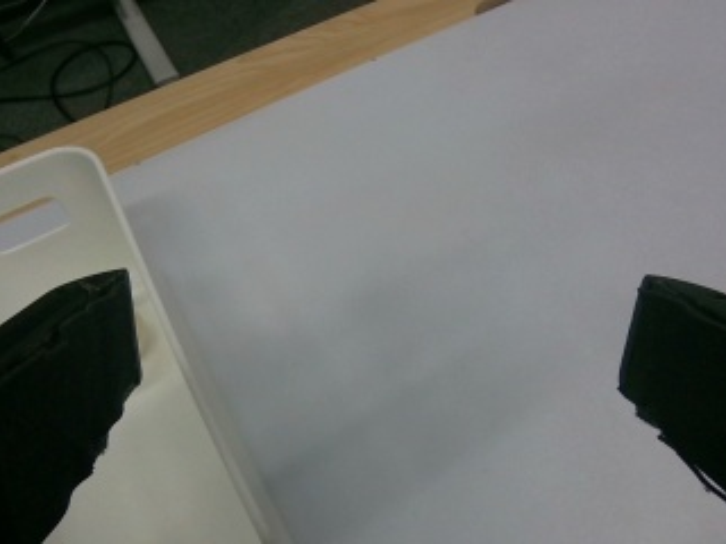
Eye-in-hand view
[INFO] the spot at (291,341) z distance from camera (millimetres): 263
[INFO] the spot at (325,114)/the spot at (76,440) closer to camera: spot at (76,440)
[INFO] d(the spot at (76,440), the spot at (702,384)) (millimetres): 91
